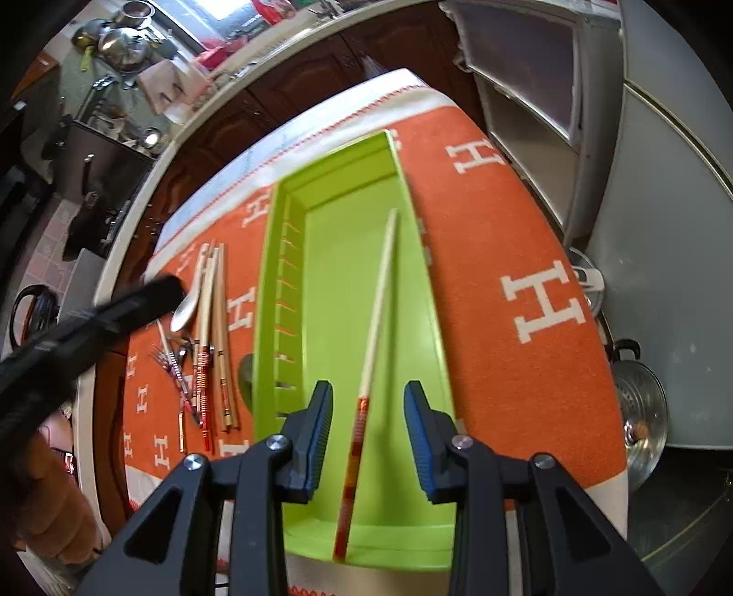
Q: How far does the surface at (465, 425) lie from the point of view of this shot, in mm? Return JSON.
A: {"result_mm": 147}
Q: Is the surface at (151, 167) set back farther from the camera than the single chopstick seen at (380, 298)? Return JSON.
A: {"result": true}
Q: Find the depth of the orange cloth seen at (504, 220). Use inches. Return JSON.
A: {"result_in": 7.0}
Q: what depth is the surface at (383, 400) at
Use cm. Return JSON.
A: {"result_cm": 17.2}
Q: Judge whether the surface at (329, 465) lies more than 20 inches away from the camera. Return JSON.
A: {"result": false}
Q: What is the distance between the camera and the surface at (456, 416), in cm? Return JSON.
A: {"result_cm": 15.0}
